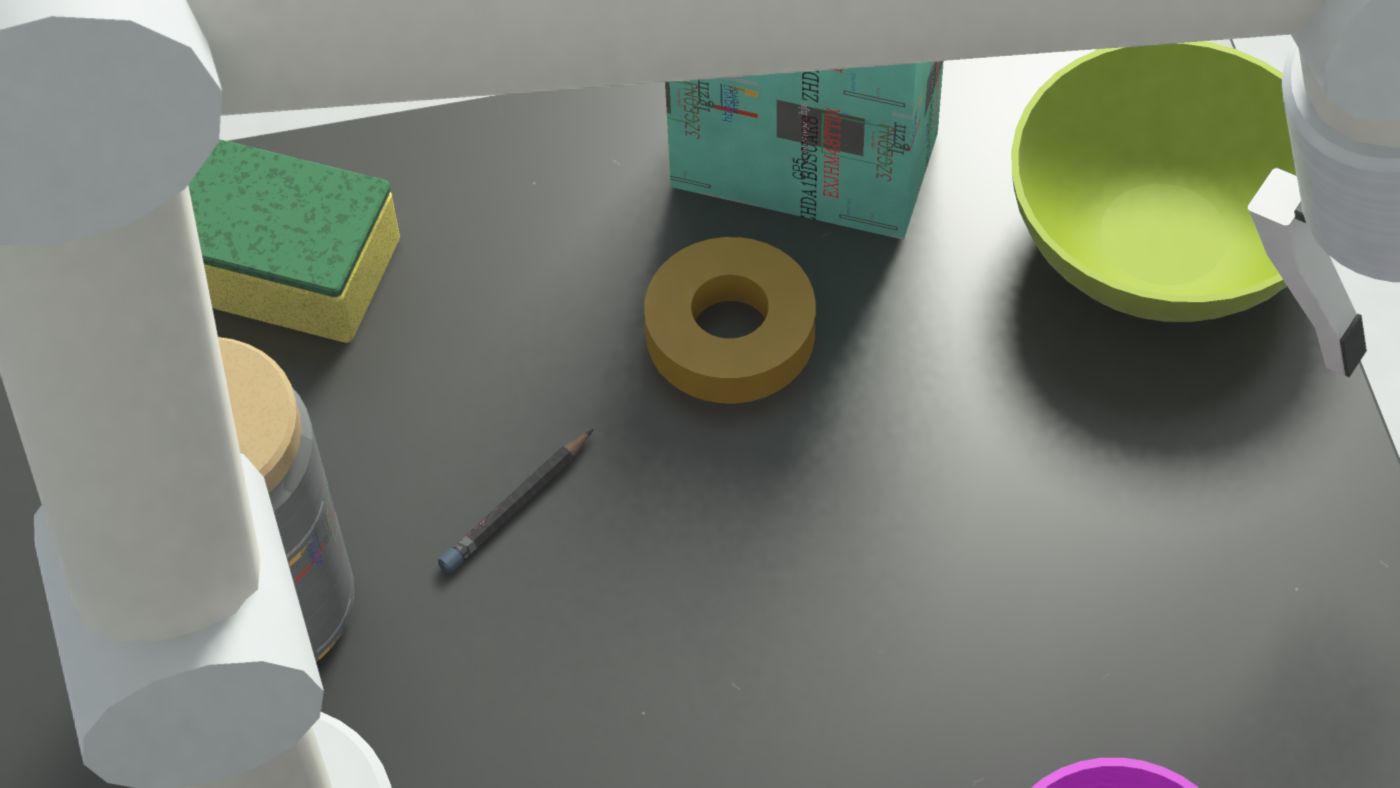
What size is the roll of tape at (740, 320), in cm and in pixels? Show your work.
True size ~ 6.9 cm
Edges: (645, 320), (814, 320)
Apparent size = 814 - 645 = 169 px
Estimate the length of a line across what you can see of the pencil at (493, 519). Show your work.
True size ~ 8.5 cm
Edges: (441, 568), (592, 431)
Apparent size = sqrt((592 - 441)**2 + (568 - 431)**2) = 204 px
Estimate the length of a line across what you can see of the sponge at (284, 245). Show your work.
True size ~ 6.9 cm
Edges: (266, 321), (306, 161)
Apparent size = sqrt((306 - 266)**2 + (321 - 161)**2) = 165 px
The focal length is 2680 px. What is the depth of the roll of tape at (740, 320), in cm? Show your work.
Depth = focal length * true size / apparent size = 2680 * 6.9 / 169 = 109.4 cm
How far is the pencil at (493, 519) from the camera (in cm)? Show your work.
Depth = focal length * true size / apparent size = 2680 * 8.5 / 204 = 111.7 cm
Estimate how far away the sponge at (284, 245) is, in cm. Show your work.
Depth = focal length * true size / apparent size = 2680 * 6.9 / 165 = 112.1 cm
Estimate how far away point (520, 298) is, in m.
1.128
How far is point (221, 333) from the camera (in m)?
1.122
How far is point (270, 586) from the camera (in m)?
0.814
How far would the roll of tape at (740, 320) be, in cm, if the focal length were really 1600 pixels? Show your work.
Depth = focal length * true size / apparent size = 1600 * 6.9 / 169 = 65.3 cm
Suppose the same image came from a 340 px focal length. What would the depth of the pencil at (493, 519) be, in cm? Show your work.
Depth = focal length * true size / apparent size = 340 * 8.5 / 204 = 14.2 cm
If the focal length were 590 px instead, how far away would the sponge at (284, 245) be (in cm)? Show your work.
Depth = focal length * true size / apparent size = 590 * 6.9 / 165 = 24.7 cm
